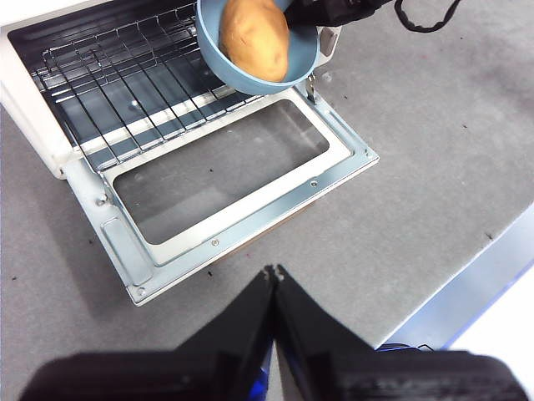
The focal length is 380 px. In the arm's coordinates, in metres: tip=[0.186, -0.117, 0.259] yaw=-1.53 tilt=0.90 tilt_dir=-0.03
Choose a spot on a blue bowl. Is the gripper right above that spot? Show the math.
Blue bowl: pixel (251, 79)
Spot straight below the gripper: (251, 379)
Error right in the image ~ -0.011 m
Error up in the image ~ 0.232 m
Image right, in the arm's axes = (cos(yaw), sin(yaw)) = (cos(-1.53), sin(-1.53)) = (0.041, -0.999)
Image up, in the arm's axes = (-sin(yaw), cos(yaw)) = (0.999, 0.041)
Move = error right * image right + error up * image up = -0.011 * (0.041, -0.999) + 0.232 * (0.999, 0.041) = (0.231, 0.021) m
New position = tip + move = (0.186, -0.117) + (0.231, 0.021) = (0.417, -0.096) m
Length of the move = sqrt(0.231**2 + 0.021**2) = 0.232 m
Lined up (within 0.02 m)? 0.232 >= 0.02, so no
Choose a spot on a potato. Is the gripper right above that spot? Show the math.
Potato: pixel (254, 38)
Spot straight below the gripper: (251, 379)
Error right in the image ~ -0.008 m
Error up in the image ~ 0.264 m
Image right, in the arm's axes = (cos(yaw), sin(yaw)) = (cos(-1.53), sin(-1.53)) = (0.041, -0.999)
Image up, in the arm's axes = (-sin(yaw), cos(yaw)) = (0.999, 0.041)
Move = error right * image right + error up * image up = -0.008 * (0.041, -0.999) + 0.264 * (0.999, 0.041) = (0.263, 0.019) m
New position = tip + move = (0.186, -0.117) + (0.263, 0.019) = (0.449, -0.098) m
Length of the move = sqrt(0.263**2 + 0.019**2) = 0.264 m
Lined up (within 0.02 m)? 0.264 >= 0.02, so no
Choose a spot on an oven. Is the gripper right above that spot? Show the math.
Oven: pixel (33, 109)
Spot straight below the gripper: (251, 379)
Error right in the image ~ -0.182 m
Error up in the image ~ 0.181 m
Image right, in the arm's axes = (cos(yaw), sin(yaw)) = (cos(-1.53), sin(-1.53)) = (0.041, -0.999)
Image up, in the arm's axes = (-sin(yaw), cos(yaw)) = (0.999, 0.041)
Move = error right * image right + error up * image up = -0.182 * (0.041, -0.999) + 0.181 * (0.999, 0.041) = (0.173, 0.189) m
New position = tip + move = (0.186, -0.117) + (0.173, 0.189) = (0.359, 0.072) m
Length of the move = sqrt(0.173**2 + 0.189**2) = 0.256 m
Lined up (within 0.02 m)? 0.256 >= 0.02, so no
